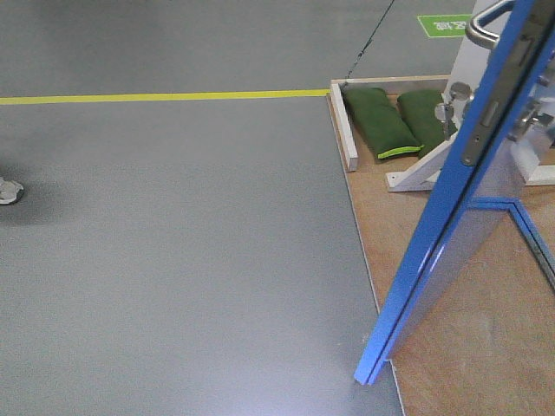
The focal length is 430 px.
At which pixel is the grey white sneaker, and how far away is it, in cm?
(11, 191), 166.8 cm
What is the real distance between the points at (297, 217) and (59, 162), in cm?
107.4
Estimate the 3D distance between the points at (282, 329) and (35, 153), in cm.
135.7
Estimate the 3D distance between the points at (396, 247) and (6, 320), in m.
1.310
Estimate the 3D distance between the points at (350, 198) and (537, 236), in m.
0.671
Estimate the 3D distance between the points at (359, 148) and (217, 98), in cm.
75.7
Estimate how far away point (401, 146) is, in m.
1.793
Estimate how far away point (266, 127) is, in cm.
194.9
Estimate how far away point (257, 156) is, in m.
1.851
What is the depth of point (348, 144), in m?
1.768
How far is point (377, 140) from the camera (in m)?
1.793
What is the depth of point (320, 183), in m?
1.755
